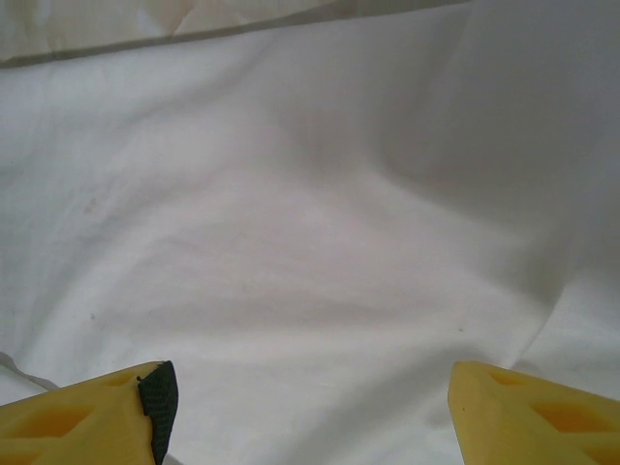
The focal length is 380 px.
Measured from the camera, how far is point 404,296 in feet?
0.46

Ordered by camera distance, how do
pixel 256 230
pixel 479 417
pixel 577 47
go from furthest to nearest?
pixel 256 230, pixel 577 47, pixel 479 417

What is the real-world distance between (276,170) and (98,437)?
115 millimetres

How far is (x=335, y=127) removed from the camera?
14.4 centimetres

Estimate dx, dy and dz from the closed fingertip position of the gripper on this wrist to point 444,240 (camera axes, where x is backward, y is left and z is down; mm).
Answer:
(-37, -45, -34)

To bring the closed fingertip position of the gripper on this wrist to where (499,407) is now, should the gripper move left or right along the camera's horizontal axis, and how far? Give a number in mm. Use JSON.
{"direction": "right", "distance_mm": 34}

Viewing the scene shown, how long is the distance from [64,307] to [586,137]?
0.959 feet

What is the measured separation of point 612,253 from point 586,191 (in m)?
0.02

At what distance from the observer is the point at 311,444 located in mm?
170

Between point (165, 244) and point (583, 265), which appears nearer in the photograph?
point (583, 265)

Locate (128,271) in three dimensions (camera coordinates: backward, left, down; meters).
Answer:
(-0.214, 0.103, 0.020)

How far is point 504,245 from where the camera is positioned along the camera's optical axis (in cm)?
12.2

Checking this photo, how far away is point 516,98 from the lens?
0.375ft

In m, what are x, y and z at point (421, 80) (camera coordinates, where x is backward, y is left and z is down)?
(-0.127, -0.037, -0.052)

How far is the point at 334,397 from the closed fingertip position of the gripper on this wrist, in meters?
0.08

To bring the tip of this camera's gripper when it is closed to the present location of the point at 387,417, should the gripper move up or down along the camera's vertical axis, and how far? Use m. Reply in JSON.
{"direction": "down", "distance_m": 0.036}

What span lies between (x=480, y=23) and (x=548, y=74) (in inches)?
1.02

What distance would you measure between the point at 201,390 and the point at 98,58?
0.18 metres

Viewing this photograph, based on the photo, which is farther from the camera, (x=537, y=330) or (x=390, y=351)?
(x=390, y=351)

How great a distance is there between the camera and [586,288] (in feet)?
0.37

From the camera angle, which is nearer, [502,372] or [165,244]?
[502,372]

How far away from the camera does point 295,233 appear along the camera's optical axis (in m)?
0.16

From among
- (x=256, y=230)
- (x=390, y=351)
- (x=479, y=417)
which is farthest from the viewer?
(x=256, y=230)

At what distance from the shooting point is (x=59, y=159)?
231 mm

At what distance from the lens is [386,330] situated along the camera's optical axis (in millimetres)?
145

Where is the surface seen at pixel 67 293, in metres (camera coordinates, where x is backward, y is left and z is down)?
(-0.248, 0.159, 0.037)

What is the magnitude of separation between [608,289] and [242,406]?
158 millimetres
